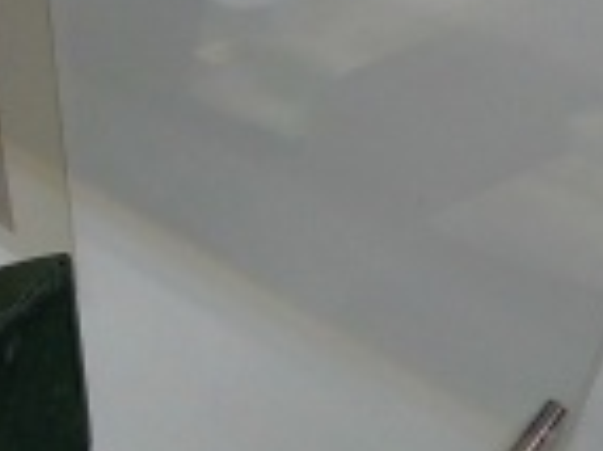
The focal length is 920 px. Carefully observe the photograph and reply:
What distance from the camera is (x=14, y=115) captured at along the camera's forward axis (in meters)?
0.126

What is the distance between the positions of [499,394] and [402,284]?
34 mm

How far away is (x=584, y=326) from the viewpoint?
0.190 m

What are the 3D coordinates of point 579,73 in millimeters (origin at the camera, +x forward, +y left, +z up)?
(248, -77, 42)

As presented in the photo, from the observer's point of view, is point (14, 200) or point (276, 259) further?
point (276, 259)

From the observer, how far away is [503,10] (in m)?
0.270

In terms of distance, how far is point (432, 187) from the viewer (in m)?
0.221

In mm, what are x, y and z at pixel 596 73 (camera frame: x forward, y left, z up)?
(247, -82, 42)

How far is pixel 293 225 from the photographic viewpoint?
0.215 metres

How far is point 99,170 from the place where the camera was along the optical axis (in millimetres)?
231

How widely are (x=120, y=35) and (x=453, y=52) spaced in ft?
0.312

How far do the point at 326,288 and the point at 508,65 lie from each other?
92 mm

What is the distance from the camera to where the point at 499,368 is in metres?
0.185

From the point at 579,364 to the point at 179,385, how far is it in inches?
3.21

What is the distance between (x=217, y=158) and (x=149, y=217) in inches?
0.97

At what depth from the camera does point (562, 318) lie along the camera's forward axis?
19.2 cm

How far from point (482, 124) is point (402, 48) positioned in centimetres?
3.8

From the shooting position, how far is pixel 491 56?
0.254 meters

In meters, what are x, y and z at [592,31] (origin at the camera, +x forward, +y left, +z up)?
(0.260, -0.085, 0.057)

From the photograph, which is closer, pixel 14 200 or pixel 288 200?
pixel 14 200
